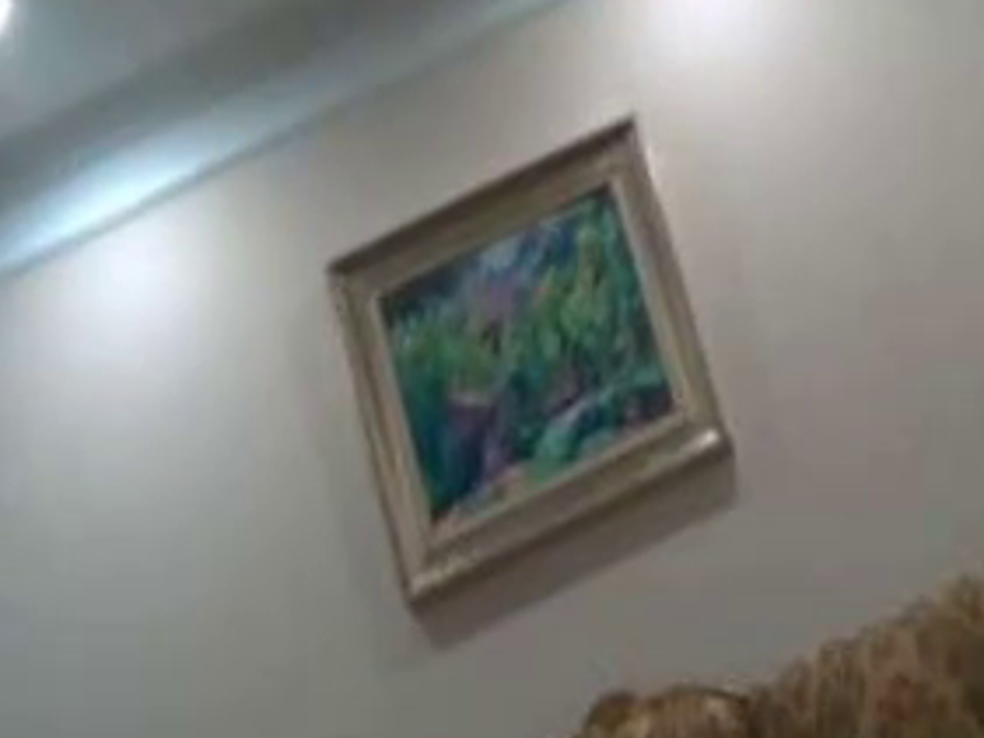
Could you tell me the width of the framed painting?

0.80 m

